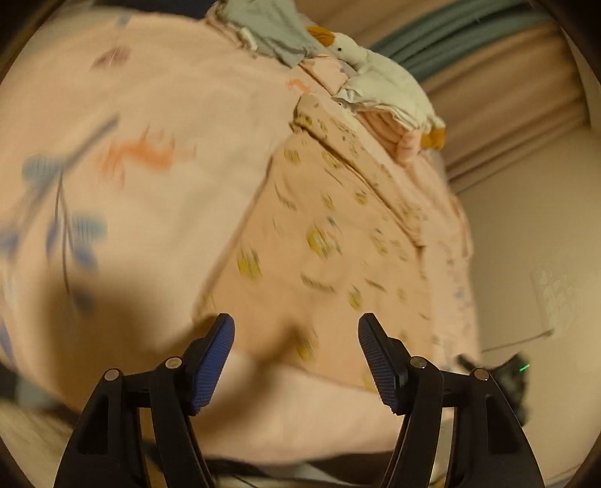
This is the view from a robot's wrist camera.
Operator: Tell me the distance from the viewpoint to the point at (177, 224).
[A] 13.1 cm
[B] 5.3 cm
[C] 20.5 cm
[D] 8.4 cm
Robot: [A]
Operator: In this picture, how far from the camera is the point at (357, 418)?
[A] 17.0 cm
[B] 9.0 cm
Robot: [A]
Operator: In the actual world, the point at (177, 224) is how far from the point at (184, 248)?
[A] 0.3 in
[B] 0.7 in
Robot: [B]
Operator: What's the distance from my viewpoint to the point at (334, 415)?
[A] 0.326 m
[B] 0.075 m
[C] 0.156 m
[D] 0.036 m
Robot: [C]
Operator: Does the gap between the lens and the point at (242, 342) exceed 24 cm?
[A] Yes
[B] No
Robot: [B]
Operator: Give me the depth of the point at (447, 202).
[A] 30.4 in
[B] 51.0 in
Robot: [A]
